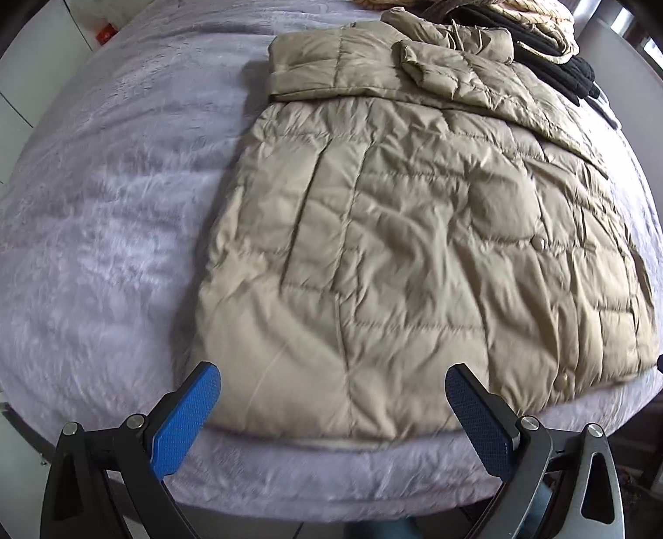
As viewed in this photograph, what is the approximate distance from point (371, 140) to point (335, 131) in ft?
0.12

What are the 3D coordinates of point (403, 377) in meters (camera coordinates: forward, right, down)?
(0.155, 0.045, 0.067)

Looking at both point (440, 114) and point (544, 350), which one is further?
point (440, 114)

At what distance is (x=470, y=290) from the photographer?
0.589ft

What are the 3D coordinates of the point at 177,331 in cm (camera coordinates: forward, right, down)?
(20.0, -13.2, 5.1)

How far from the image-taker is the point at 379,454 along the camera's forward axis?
150 millimetres

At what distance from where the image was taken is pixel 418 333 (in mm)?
166

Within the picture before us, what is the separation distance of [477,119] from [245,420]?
0.35m

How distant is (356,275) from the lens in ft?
0.62

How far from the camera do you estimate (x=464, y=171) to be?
0.21 m

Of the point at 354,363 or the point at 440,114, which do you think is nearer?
the point at 354,363

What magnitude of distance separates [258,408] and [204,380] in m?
0.07

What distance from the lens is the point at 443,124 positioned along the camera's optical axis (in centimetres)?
23.8

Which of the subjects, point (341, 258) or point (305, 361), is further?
point (341, 258)

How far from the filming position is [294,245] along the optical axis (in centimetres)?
20.1

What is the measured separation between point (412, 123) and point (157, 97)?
15.61 inches

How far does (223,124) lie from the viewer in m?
0.28

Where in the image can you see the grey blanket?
(88, 233)
